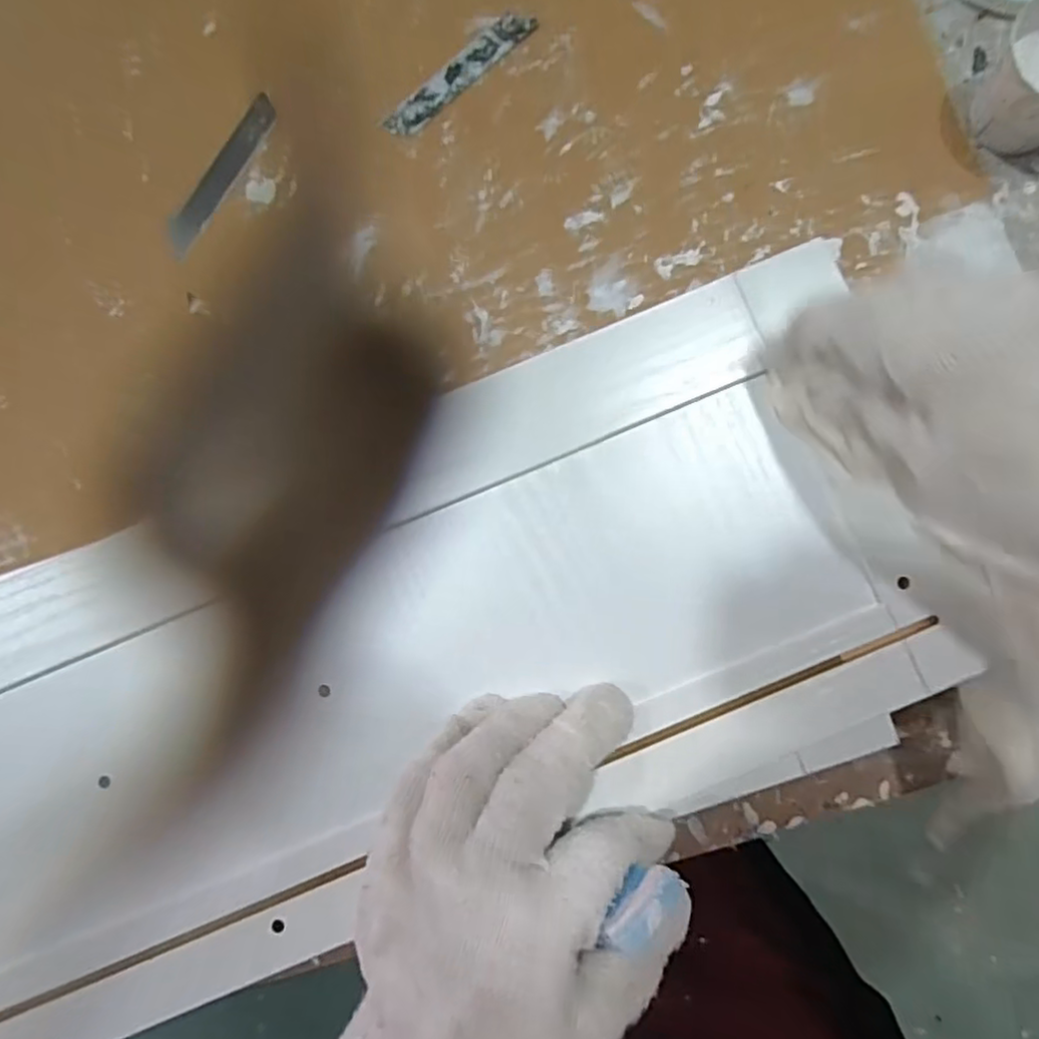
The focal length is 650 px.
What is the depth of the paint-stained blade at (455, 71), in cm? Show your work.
Endpoints: (388, 132), (524, 16)
Actual span ≈ 9.5 cm
Span in the image = √((524 − 388)² + (132 − 16)²) = 179 px
Distance = focal length × actual span ÷ span in the image = 650 × 9.5 ÷ 179 = 34.5 cm
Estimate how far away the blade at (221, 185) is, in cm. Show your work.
Endpoints: (272, 103), (172, 249)
Actual span ≈ 9.6 cm
Span in the image = √((272 − 172)² + (249 − 103)²) = 177 px
Distance = focal length × actual span ÷ span in the image = 650 × 9.6 ÷ 177 = 35.3 cm
